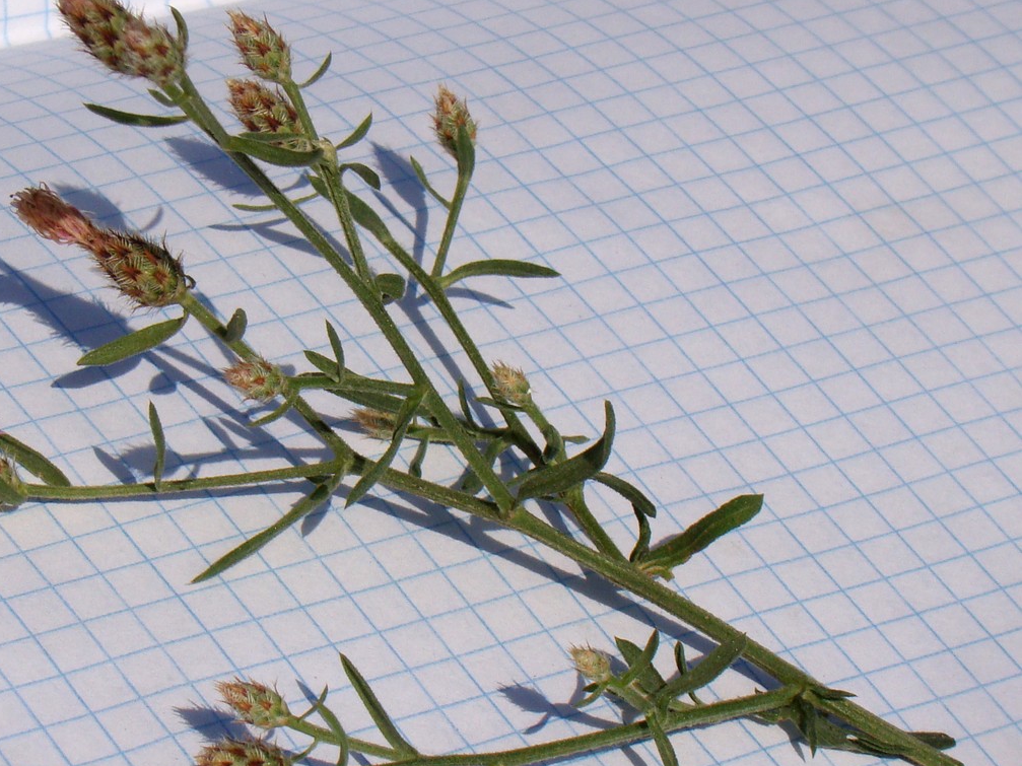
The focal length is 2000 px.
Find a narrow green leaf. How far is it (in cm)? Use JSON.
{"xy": [270, 530], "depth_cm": 18.6}
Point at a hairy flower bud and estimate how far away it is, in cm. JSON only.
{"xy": [120, 35], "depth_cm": 16.3}
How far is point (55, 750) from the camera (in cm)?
19.2
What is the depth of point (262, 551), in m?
0.204
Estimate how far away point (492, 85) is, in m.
0.246
